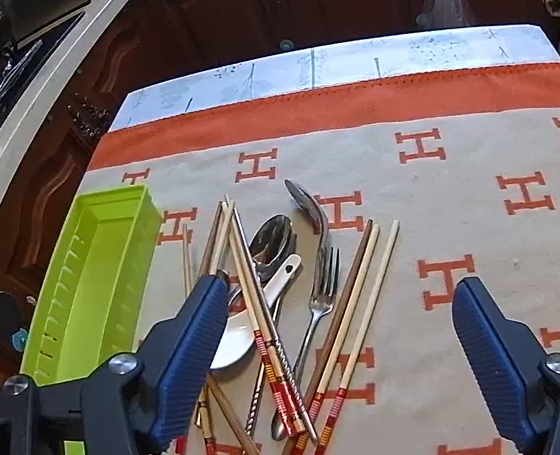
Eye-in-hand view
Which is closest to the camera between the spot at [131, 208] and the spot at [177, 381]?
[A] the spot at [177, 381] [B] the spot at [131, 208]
A
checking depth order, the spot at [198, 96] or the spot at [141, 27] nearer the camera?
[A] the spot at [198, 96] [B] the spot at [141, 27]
A
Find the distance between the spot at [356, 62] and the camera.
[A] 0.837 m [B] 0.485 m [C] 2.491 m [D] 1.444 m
B
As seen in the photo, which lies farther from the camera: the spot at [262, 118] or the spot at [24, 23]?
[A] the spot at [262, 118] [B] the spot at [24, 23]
B
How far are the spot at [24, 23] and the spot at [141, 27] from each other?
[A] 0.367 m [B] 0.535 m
A
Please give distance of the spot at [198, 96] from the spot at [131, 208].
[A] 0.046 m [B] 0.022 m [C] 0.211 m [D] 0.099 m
C
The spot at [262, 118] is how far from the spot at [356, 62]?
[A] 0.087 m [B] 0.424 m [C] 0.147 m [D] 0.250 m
C
